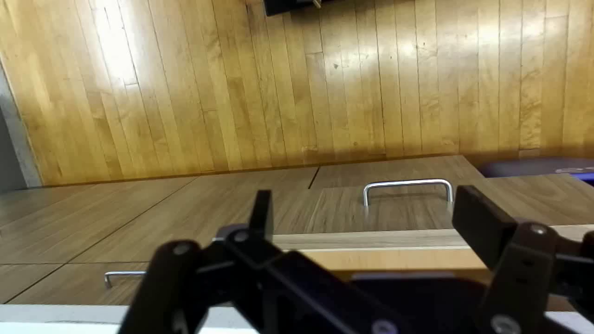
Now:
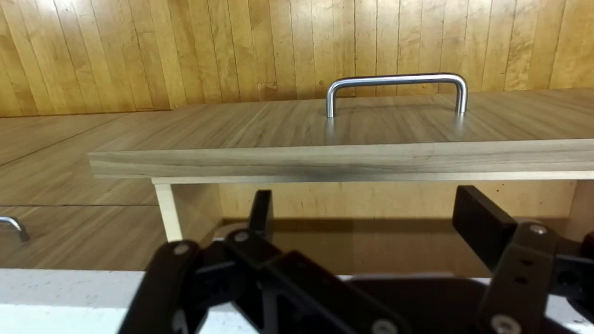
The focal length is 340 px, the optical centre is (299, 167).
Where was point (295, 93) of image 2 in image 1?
[333, 153]
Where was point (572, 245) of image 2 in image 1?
on the gripper
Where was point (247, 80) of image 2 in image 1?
[292, 145]
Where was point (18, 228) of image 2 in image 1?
hidden
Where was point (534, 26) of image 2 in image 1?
[540, 88]
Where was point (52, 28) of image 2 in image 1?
[137, 111]
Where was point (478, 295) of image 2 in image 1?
on the gripper
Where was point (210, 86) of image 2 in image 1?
[261, 150]
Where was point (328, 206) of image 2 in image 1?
[366, 262]
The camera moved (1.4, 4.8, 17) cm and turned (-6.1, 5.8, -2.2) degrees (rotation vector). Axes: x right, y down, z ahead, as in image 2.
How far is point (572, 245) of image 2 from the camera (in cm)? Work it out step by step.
In image 1: it moves with the camera, so can't triangulate
Depth by eye ≈ 11.8 cm
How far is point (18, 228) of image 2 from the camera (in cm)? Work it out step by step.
In image 1: hidden, so can't triangulate
Depth by eye ≈ 35.0 cm
